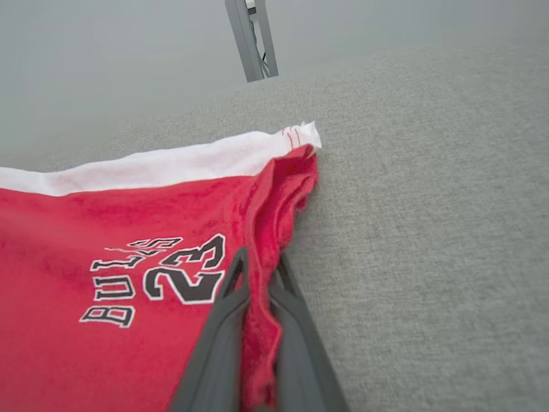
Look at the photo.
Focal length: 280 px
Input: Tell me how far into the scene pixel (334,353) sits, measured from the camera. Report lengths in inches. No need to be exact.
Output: 4 inches
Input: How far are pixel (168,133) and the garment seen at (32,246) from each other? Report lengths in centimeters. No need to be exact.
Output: 15 centimeters
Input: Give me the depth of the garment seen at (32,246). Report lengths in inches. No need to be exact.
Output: 5 inches
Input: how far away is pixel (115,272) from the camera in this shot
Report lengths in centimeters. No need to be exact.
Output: 12 centimeters
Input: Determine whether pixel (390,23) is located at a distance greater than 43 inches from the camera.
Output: No
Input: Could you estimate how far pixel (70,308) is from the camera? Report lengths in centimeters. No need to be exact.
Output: 11 centimeters
